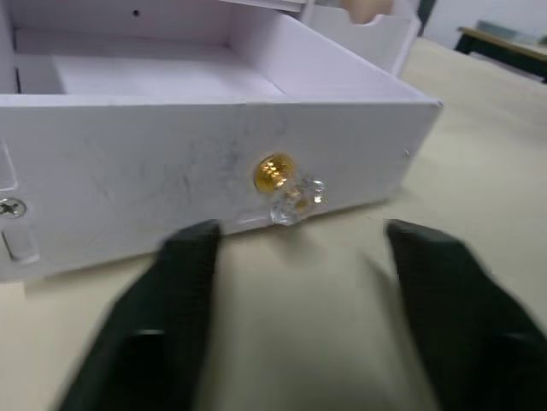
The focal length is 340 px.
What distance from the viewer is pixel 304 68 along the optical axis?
0.561 feet

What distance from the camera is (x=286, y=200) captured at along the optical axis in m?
0.10

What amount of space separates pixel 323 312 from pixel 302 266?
18mm

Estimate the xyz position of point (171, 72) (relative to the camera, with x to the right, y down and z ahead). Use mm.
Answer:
(-51, -67, 172)

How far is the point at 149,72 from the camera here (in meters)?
0.17

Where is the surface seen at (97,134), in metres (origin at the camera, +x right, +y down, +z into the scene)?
(-0.036, -0.014, 0.069)

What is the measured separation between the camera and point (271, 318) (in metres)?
0.09

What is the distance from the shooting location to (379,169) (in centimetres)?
12.4

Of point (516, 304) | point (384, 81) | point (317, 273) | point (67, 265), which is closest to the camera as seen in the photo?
point (516, 304)

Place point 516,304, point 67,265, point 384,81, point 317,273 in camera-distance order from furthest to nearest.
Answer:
1. point 384,81
2. point 317,273
3. point 67,265
4. point 516,304

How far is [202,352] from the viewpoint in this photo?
74 mm

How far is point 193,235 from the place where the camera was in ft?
0.27

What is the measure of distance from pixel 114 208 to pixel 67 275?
24 millimetres

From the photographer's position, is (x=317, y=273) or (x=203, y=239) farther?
(x=317, y=273)

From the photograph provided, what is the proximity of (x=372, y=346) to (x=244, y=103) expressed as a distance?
0.07m

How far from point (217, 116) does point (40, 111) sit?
35 millimetres

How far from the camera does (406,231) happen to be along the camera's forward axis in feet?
0.28

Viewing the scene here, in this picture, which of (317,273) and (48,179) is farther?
(317,273)

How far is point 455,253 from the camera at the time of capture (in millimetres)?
73

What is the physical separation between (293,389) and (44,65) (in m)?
0.17

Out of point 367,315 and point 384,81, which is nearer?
point 367,315

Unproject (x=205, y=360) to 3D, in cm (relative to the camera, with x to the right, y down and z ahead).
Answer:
(-1.5, 3.6, 7.7)

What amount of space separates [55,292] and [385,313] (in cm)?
9.0
